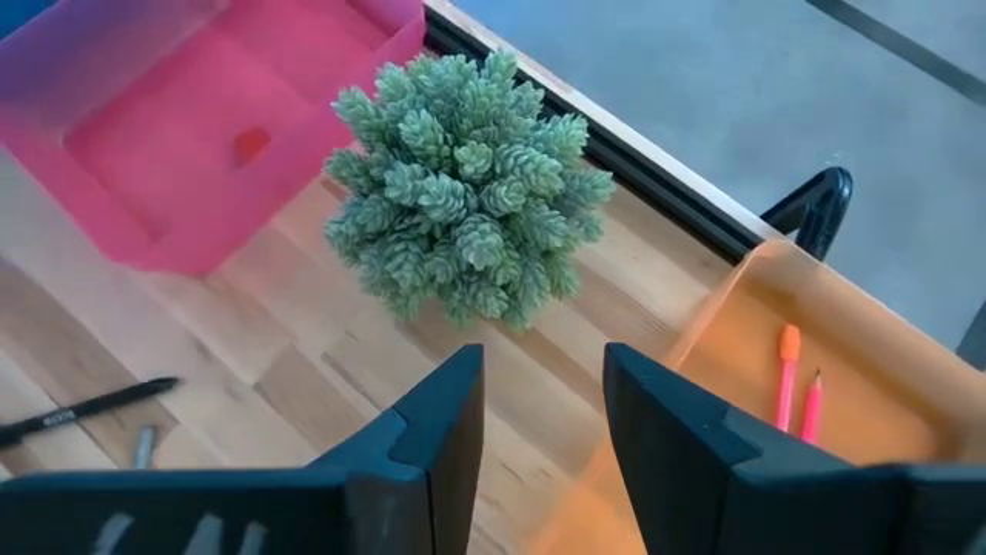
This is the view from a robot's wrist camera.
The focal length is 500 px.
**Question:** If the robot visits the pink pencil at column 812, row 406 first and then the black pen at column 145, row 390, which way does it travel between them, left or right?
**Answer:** left

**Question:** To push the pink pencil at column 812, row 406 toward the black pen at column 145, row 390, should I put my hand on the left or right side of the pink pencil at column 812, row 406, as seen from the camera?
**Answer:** right

